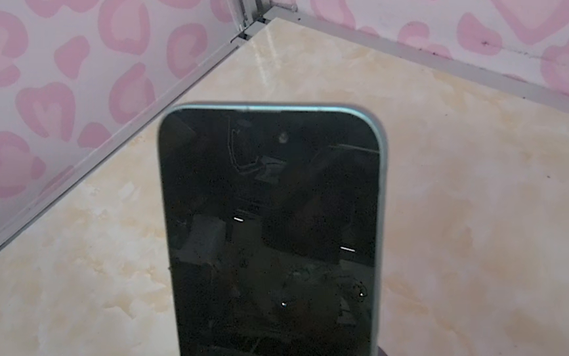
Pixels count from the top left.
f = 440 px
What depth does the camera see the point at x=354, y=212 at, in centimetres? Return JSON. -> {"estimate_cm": 12.2}
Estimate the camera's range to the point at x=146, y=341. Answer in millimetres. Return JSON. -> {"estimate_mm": 267}
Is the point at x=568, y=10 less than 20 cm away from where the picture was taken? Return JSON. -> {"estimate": false}
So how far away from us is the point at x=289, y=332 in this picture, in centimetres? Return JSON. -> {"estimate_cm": 13.9}
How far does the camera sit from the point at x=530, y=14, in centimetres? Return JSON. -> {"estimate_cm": 33.2}
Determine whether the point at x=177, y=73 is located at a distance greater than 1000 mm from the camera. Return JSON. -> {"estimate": false}
